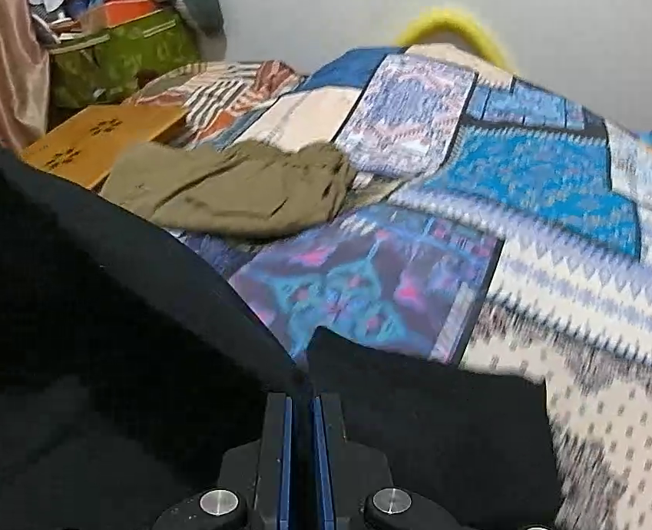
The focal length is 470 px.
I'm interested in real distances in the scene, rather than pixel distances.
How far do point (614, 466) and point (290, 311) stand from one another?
11.17 inches

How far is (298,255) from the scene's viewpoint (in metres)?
0.427

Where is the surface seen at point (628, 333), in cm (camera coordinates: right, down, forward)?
(27.2, 5.7, 35.9)

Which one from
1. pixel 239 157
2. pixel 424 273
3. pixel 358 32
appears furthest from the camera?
pixel 358 32

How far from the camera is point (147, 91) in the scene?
1.166 meters

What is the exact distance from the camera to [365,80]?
0.774 metres

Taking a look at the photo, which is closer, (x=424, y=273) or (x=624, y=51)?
(x=424, y=273)

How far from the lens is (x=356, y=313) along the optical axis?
38.1cm

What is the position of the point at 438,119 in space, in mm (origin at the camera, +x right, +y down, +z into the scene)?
(171, -221, 685)

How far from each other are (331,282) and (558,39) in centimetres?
139.5

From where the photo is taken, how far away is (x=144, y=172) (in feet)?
1.976

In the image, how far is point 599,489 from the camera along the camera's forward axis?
0.872 ft

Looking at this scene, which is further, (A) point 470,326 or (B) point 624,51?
(B) point 624,51

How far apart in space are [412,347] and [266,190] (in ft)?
0.919

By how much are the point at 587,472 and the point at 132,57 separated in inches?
68.49

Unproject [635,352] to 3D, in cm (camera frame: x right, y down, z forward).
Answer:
(27.3, 7.2, 34.7)

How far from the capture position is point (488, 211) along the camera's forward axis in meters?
0.448

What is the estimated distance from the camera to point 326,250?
429mm

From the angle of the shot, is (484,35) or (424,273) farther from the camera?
(484,35)

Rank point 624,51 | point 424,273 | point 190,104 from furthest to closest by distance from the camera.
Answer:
point 624,51, point 190,104, point 424,273

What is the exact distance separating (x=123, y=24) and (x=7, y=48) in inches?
20.19

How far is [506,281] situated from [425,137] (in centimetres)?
33.0

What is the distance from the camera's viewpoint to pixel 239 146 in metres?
0.640
